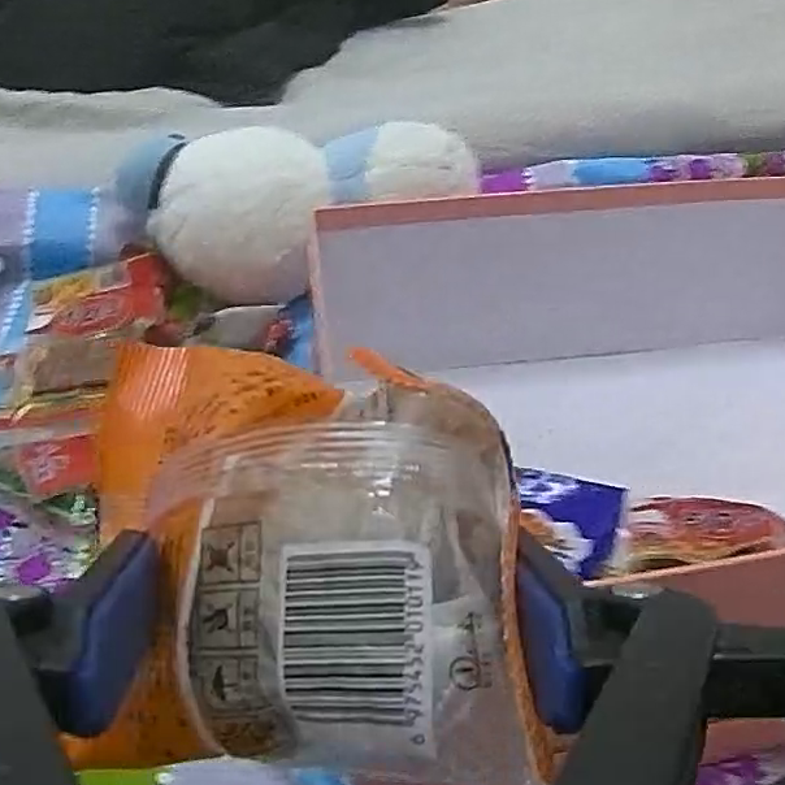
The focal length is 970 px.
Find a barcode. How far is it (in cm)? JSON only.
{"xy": [356, 603], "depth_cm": 11.8}
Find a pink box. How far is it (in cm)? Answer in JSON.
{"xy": [746, 339], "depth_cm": 60.2}
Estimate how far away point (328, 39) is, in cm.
104.3
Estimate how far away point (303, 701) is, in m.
0.117
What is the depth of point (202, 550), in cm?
12.7
